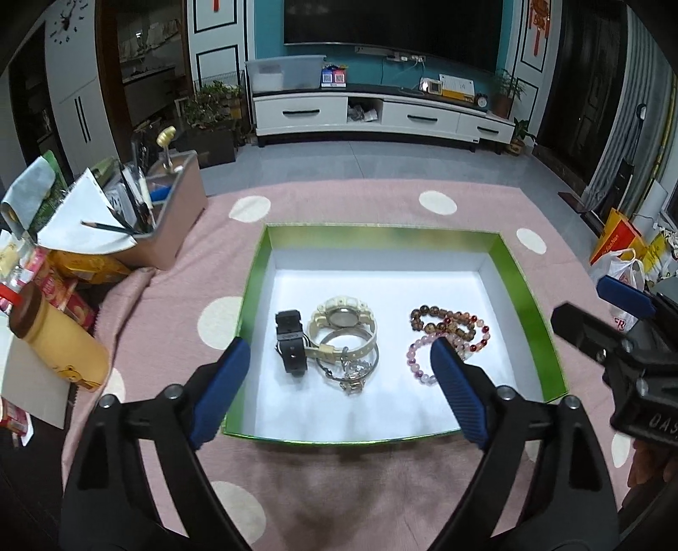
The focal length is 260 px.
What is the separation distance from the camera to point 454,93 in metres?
1.61

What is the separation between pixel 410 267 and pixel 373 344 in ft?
0.41

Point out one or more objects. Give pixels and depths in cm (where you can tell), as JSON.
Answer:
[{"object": "cream watch", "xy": [341, 322], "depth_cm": 25.3}, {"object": "yellow bottle", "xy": [59, 339]}, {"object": "black watch", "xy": [290, 343], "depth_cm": 18.9}, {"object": "pink organizer", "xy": [170, 212], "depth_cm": 30.0}]

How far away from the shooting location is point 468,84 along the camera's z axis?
1554mm

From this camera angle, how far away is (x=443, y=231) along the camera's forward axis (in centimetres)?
27.1

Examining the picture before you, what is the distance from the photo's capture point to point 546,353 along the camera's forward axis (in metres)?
0.18

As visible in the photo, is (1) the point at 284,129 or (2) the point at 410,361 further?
(1) the point at 284,129

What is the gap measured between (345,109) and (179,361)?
5.587 feet

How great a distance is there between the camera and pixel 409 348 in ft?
0.82

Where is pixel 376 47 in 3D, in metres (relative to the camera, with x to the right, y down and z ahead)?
(0.268, -1.576, 1.343)

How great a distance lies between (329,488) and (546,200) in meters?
2.11

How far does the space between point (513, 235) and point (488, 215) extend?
0.206 feet

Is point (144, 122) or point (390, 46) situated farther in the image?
point (144, 122)

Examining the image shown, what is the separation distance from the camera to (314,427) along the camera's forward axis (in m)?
0.20

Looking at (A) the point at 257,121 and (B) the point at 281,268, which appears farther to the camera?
(A) the point at 257,121

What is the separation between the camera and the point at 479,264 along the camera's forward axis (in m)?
0.31

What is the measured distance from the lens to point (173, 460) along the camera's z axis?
41 millimetres

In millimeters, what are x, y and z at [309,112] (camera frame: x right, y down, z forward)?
(-192, -1004, 1459)
